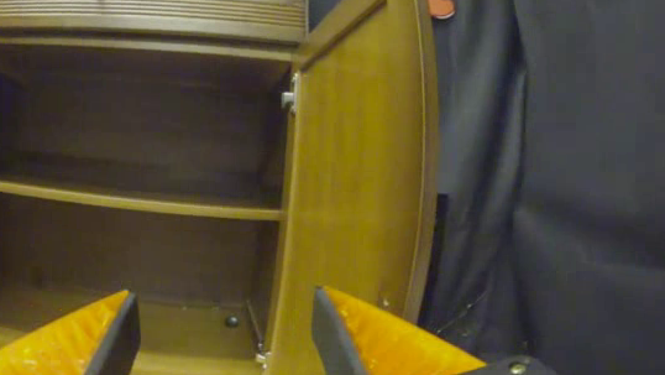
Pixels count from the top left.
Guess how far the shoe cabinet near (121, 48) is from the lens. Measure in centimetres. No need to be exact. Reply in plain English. Measured from the camera, the shoe cabinet near (121, 48) is 40 cm away.
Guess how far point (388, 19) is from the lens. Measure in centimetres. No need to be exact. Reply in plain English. Measured from the camera, point (388, 19) is 25 cm away.
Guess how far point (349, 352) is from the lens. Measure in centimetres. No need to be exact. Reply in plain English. Measured from the camera, point (349, 352) is 12 cm away.
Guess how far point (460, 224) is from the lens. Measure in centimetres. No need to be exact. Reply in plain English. Measured from the camera, point (460, 224) is 98 cm away.
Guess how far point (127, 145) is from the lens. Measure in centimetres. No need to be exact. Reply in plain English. Measured from the camera, point (127, 145) is 71 cm away.
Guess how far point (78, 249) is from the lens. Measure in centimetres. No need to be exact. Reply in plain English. Measured from the camera, point (78, 249) is 70 cm away.
